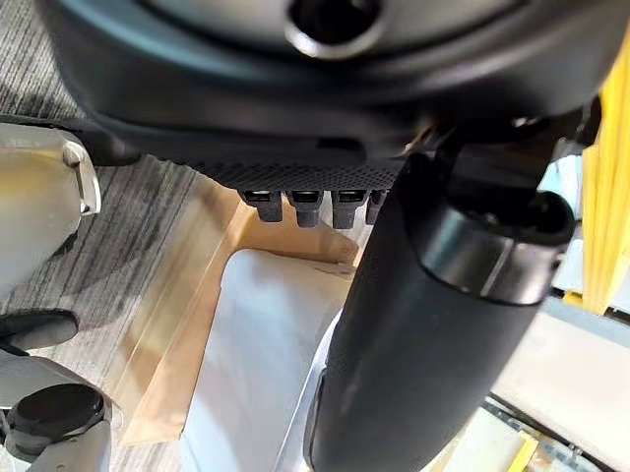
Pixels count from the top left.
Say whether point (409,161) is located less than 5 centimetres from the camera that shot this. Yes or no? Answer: No
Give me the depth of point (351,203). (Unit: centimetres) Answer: Looks like 13.5 centimetres.
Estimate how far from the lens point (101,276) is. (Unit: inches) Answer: Roughly 21.3 inches.
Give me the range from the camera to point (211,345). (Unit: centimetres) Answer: Approximately 51.4 centimetres.
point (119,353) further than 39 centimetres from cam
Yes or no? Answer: Yes
